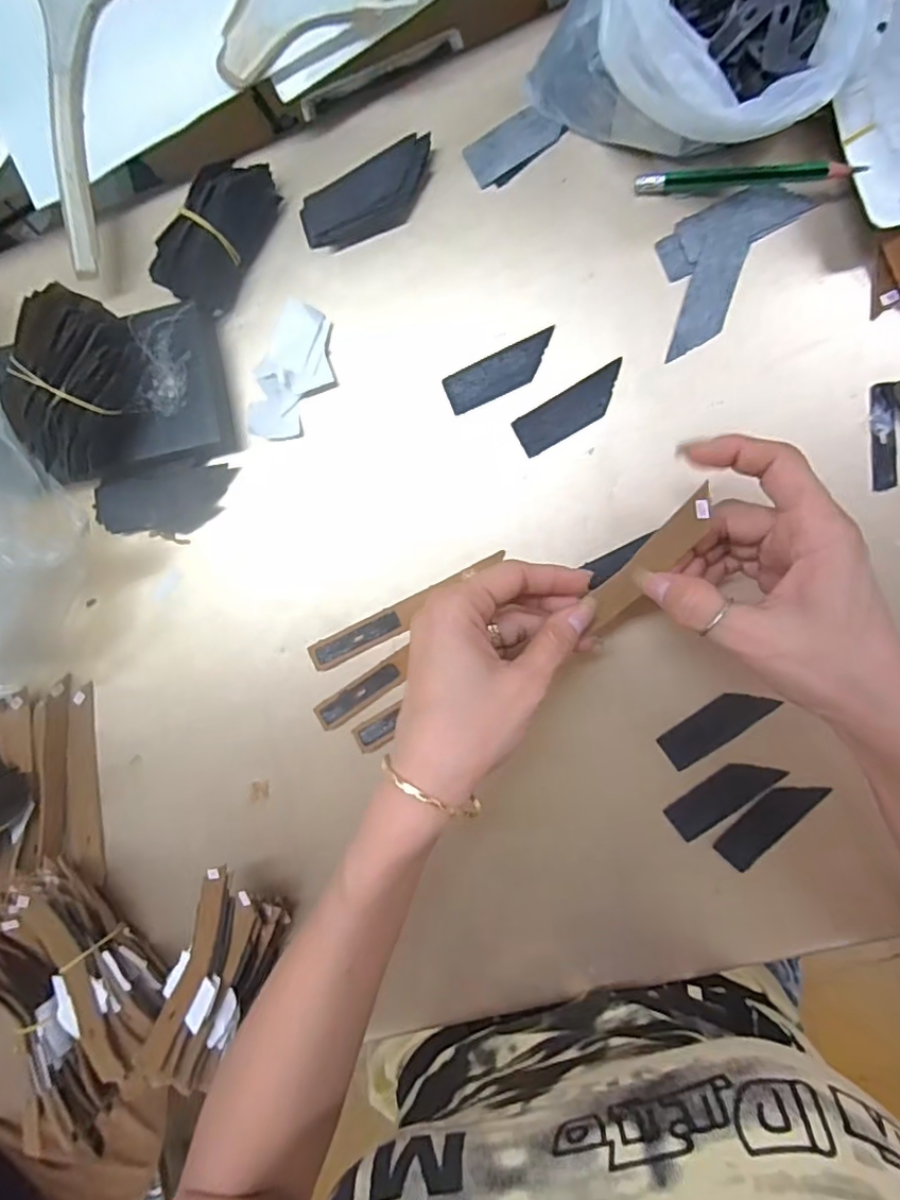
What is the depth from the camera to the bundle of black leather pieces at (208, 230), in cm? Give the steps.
Edge pixels: (258, 163), (185, 302)
True span across the line of sight ~ 8.6 cm
Span in the image = sqrt((258 - 185)**2 + (302 - 163)**2) = 157 px
Focal length ~ 610 px
Depth = focal length * true span / span in the image = 610 * 8.6 / 157 = 33.4 cm
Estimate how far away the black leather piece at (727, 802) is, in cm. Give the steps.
Edge pixels: (685, 841), (784, 770)
True span across the line of sight ~ 6.7 cm
Span in the image = sqrt((784 - 685)**2 + (841 - 770)**2) = 122 px
Depth = focal length * true span / span in the image = 610 * 6.7 / 122 = 33.5 cm
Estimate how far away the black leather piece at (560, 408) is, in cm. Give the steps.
Edge pixels: (513, 430), (621, 363)
True span across the line of sight ~ 6.9 cm
Span in the image = sqrt((621 - 513)**2 + (430 - 363)**2) = 127 px
Depth = focal length * true span / span in the image = 610 * 6.9 / 127 = 33.1 cm
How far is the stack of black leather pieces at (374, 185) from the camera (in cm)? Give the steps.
Edge pixels: (305, 236), (431, 158)
True span across the line of sight ~ 8.2 cm
Span in the image = sqrt((431 - 305)**2 + (236 - 158)**2) = 148 px
Depth = focal length * true span / span in the image = 610 * 8.2 / 148 = 33.8 cm
